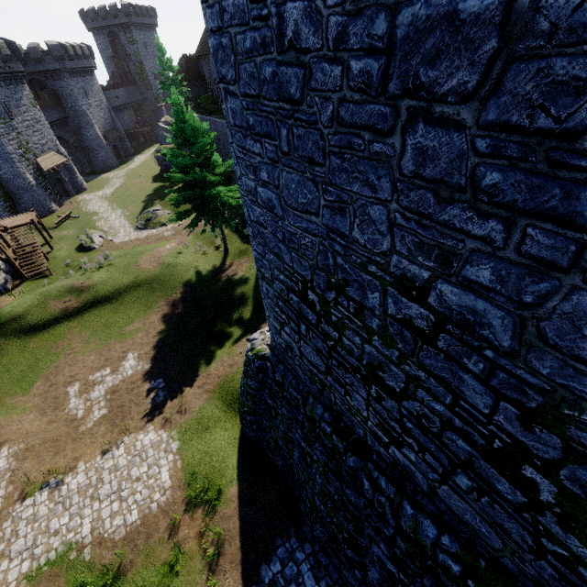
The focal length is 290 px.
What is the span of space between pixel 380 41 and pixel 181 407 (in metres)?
14.8

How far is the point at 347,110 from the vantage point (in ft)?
9.26

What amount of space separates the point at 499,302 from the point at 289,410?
23.6 feet

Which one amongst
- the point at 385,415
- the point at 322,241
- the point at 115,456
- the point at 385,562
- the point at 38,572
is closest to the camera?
the point at 322,241

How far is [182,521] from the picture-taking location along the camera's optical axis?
10.1 meters

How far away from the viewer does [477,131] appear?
2.00 m

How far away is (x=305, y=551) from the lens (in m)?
8.91

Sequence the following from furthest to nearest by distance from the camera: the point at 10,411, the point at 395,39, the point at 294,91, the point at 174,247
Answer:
the point at 174,247, the point at 10,411, the point at 294,91, the point at 395,39

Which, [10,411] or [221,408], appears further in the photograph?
[10,411]

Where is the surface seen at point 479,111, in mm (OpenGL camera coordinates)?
(1229, 1205, -1942)

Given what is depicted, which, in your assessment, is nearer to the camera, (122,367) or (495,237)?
(495,237)

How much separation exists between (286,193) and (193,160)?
16.5 m

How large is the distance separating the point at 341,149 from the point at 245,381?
8585 mm

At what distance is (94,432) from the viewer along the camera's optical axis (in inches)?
530

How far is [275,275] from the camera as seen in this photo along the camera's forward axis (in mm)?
6137

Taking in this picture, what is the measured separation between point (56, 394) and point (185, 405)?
7.49 meters

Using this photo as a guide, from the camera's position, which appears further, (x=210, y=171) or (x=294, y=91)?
(x=210, y=171)

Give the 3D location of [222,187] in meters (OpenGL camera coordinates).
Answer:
(-4.68, 6.98, -19.34)

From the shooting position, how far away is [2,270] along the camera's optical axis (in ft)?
80.0

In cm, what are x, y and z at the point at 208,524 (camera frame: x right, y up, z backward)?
(-270, -734, -934)

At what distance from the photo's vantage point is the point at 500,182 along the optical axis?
2.02 metres

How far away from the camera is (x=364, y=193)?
3.10m

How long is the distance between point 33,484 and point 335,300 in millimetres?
15034
